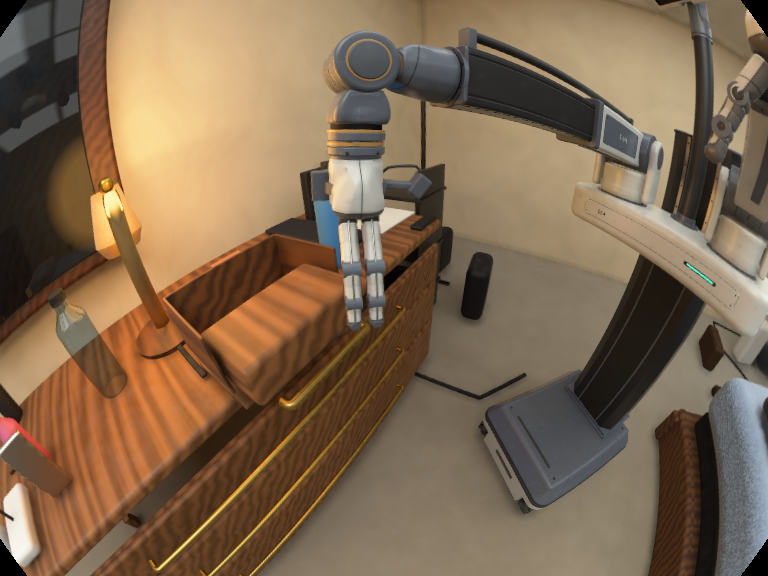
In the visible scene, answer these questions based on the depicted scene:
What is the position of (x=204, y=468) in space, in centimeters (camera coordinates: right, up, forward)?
(-34.8, -35.0, 37.5)

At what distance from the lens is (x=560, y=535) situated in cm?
60.8

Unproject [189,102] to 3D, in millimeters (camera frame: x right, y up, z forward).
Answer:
(-753, 719, 709)

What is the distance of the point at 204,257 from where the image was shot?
40.00 inches

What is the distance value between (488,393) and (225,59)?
6.455 feet

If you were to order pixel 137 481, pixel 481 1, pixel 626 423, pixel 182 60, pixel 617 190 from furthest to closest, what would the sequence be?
pixel 481 1 > pixel 626 423 > pixel 182 60 > pixel 617 190 > pixel 137 481

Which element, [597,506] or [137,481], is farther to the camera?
[597,506]

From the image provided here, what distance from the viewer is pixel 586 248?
7.041 feet

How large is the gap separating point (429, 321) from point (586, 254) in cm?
201.4

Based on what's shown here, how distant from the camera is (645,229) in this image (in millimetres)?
386

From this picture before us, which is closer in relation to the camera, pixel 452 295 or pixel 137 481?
pixel 137 481

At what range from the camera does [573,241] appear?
219.5 centimetres

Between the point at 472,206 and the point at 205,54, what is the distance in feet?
8.312

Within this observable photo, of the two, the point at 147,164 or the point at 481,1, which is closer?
the point at 147,164

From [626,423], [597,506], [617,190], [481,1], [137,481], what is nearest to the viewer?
[137,481]

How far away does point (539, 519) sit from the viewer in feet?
2.280

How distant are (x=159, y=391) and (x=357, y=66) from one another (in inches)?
25.00

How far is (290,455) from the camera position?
0.577m

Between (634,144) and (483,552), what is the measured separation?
4.317ft

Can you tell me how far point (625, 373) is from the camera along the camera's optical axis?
646 millimetres

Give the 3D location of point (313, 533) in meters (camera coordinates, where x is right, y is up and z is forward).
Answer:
(-0.267, -0.928, 0.729)

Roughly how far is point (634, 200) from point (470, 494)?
3.732 ft

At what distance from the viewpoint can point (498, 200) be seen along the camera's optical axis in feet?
7.977
